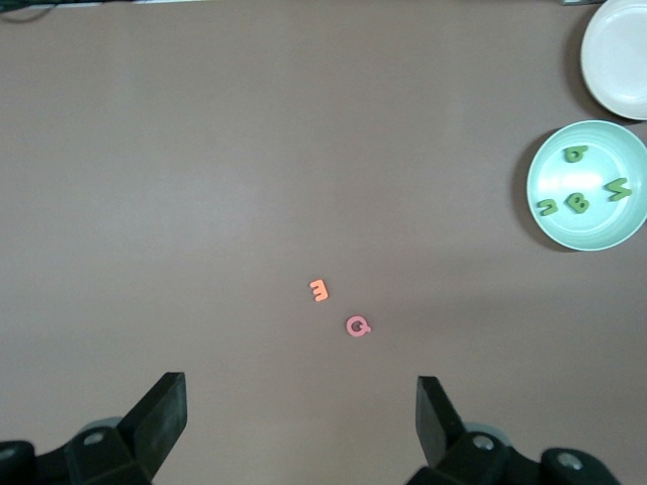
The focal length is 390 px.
### From this vantage point, how far off is the spot at (311, 423) in centimeters? Number only.
63.9

### Distance of the spot at (121, 80) from camera < 90 centimeters?
Yes.

### Please determine how far apart the spot at (367, 406) and the spot at (313, 70) are. (Unit: centimeters) Number only.
54.5

